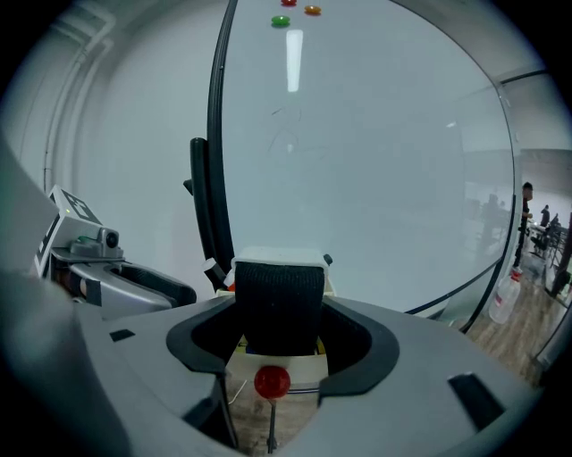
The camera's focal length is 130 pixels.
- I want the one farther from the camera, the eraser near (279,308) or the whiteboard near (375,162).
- the whiteboard
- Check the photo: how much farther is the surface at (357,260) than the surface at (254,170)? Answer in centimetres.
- 2.5 cm
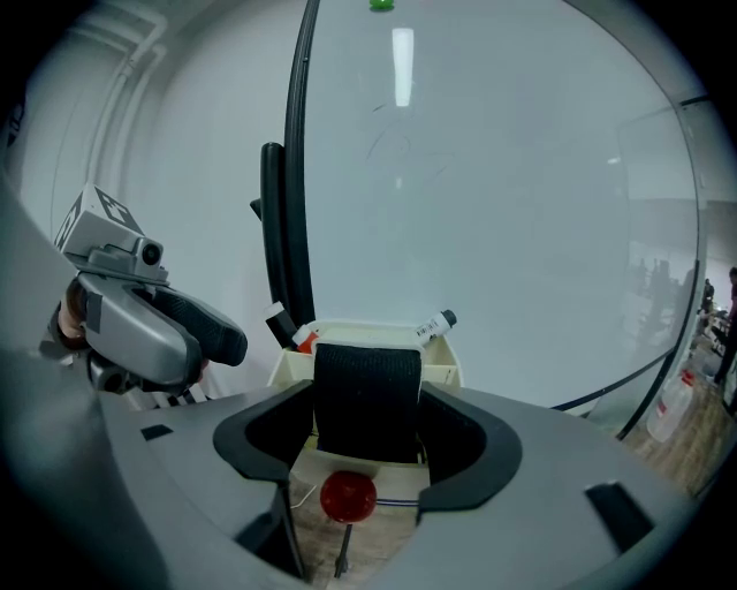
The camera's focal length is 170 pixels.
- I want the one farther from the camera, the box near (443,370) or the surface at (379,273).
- the surface at (379,273)
